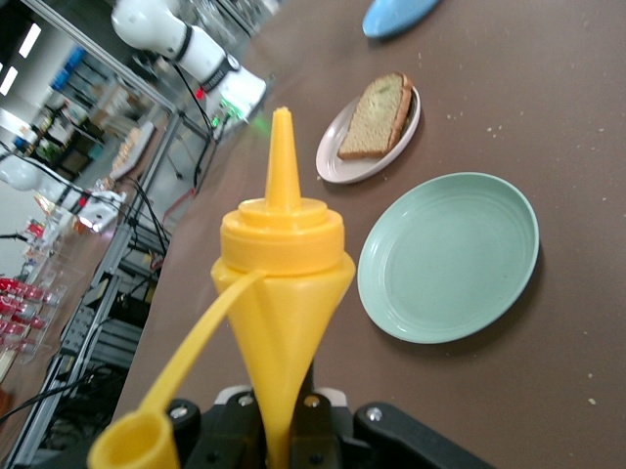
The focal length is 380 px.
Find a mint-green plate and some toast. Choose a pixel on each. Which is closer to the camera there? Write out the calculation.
Mint-green plate: at (448, 256), depth ≈ 40.9 cm
Toast: at (379, 116), depth ≈ 58.6 cm
Compare the depths: 40.9 < 58.6
Closer: mint-green plate
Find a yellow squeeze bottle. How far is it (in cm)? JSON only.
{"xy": [284, 234], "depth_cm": 10.6}
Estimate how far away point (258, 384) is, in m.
0.113
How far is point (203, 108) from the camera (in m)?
1.162
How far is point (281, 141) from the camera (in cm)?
11.4
